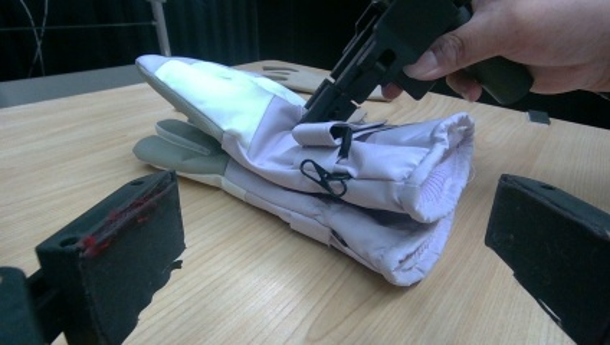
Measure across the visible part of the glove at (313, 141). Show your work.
Actual size ≈ 18.1 cm
Opposite edges: (186, 116), (468, 172)
Apparent size = √((468 - 186)² + (172 - 116)²) = 288 px
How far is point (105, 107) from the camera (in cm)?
39.6
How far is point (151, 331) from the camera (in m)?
0.14
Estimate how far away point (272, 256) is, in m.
0.18
